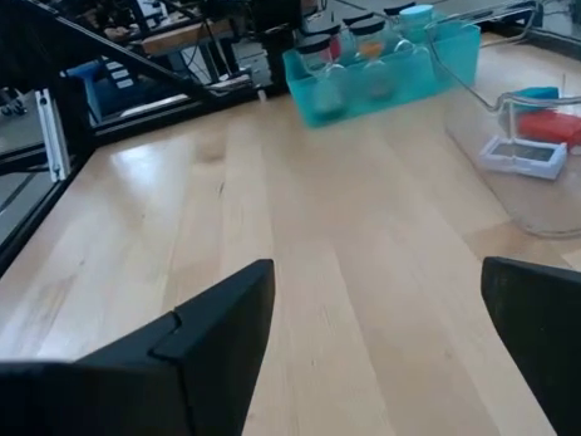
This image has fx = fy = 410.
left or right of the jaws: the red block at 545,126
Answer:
right
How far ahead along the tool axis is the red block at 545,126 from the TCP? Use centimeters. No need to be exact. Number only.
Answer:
28
